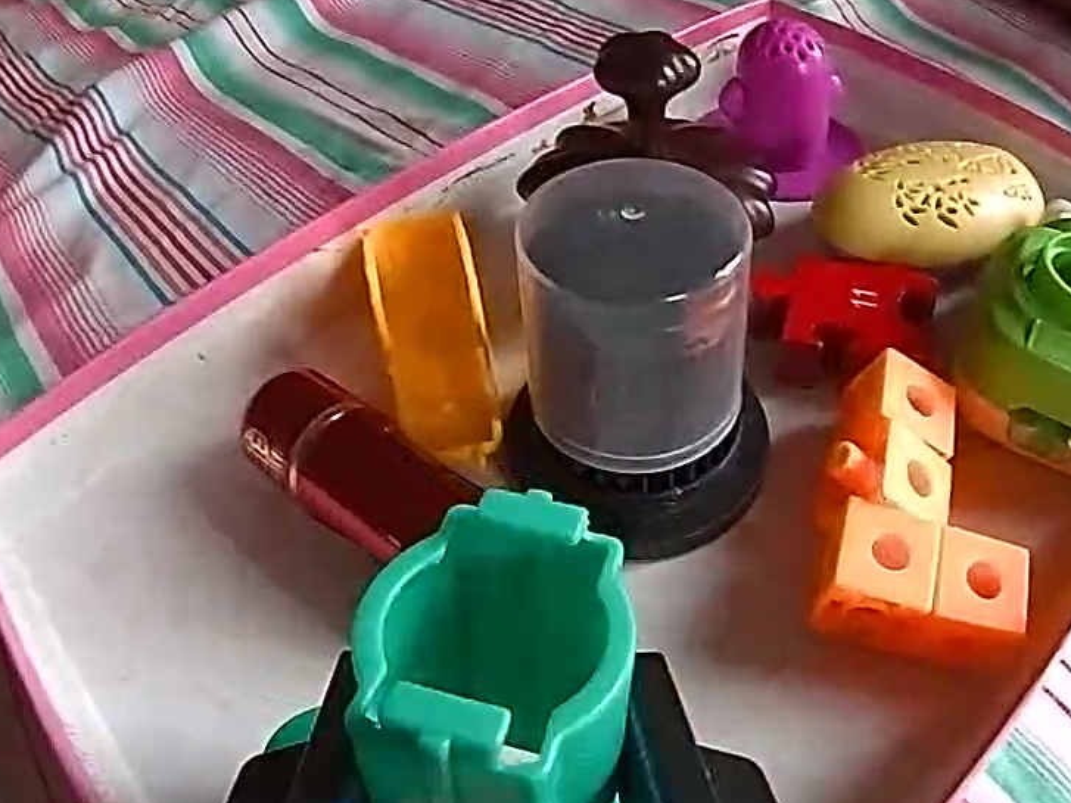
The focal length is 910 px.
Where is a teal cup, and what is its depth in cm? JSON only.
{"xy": [483, 721], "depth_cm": 8.1}
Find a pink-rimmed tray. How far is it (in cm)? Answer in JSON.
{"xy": [1052, 556], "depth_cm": 16.8}
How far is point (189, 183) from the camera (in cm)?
30.6
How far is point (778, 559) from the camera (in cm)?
18.0
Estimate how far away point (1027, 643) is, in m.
0.15
